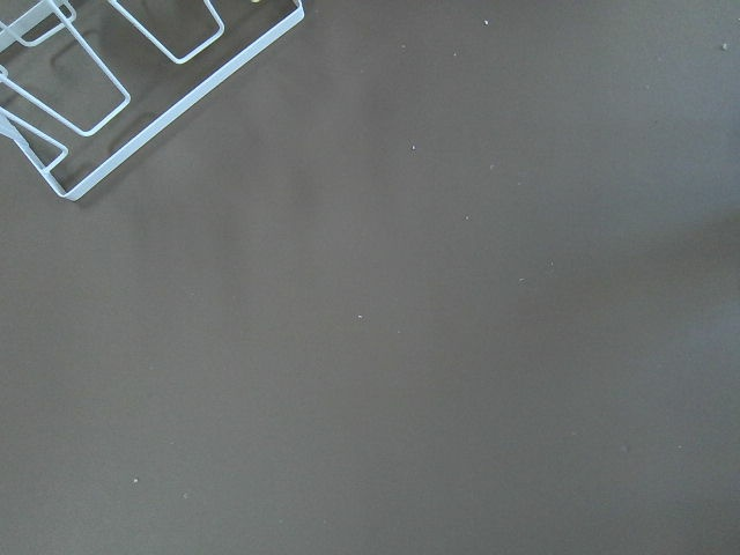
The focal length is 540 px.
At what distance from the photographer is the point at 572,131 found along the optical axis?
0.400 metres

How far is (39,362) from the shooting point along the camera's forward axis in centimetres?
39.3

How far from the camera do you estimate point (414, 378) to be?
1.287ft

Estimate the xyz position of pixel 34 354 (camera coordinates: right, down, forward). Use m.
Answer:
(-0.247, 0.054, 0.393)

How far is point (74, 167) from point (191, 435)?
216 mm

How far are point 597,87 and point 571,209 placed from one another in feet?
0.310

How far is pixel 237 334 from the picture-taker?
0.394m

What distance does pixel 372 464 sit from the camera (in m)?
0.390

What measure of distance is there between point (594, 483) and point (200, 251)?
0.333 meters

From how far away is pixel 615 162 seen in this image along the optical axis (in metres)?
0.399

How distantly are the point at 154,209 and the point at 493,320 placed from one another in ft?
0.861

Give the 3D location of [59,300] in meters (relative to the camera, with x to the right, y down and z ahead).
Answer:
(-0.229, 0.014, 0.395)

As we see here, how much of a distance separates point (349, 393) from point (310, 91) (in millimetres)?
225

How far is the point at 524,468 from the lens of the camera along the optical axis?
15.32 inches

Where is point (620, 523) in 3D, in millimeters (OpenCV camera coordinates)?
(180, 175, 387)

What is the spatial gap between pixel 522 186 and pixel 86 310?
1.095 feet

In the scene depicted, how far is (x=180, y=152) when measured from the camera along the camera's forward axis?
39.9 cm

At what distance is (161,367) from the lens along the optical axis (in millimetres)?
393
